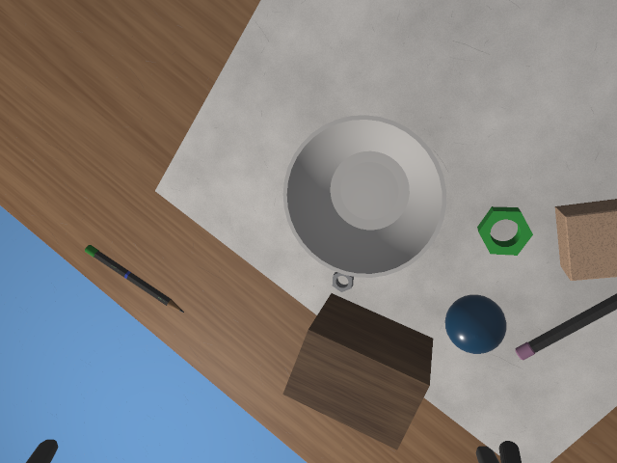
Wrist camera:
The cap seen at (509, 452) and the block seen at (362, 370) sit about 15.3 cm from each other.
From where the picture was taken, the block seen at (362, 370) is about 35.5 cm away.
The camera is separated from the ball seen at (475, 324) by 35.9 cm.
